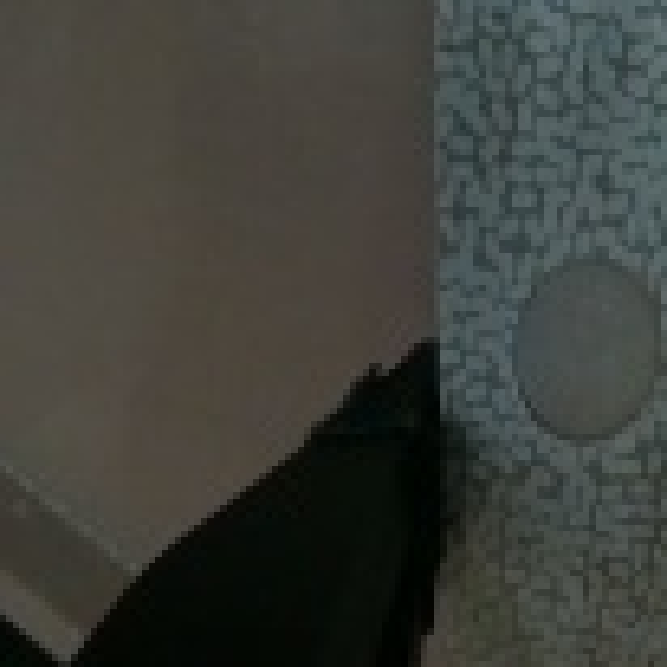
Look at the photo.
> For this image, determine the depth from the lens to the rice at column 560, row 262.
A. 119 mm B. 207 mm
A. 119 mm
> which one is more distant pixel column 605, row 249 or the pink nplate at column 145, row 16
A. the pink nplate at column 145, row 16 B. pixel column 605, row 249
A. the pink nplate at column 145, row 16
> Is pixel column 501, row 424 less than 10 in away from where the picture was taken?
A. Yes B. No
A. Yes
